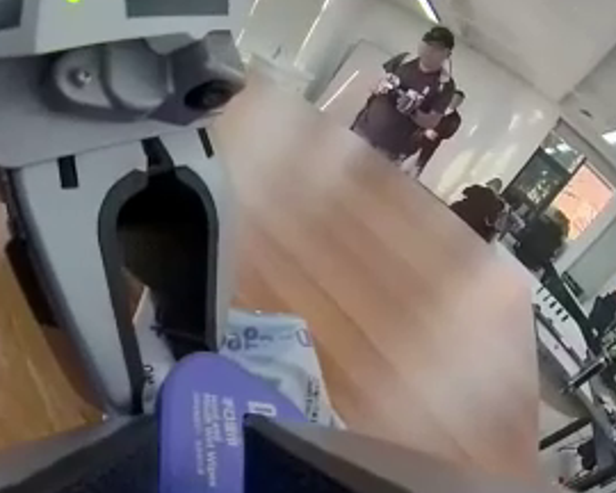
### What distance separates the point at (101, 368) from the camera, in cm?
Approximately 9.6cm.

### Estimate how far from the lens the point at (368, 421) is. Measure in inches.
Approximately 8.6in.

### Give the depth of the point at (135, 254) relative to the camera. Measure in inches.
Approximately 6.2in.

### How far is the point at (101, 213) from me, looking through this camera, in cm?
Approximately 9.4cm.

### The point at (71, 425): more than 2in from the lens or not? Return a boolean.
True

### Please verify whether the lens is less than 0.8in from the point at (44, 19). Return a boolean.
False

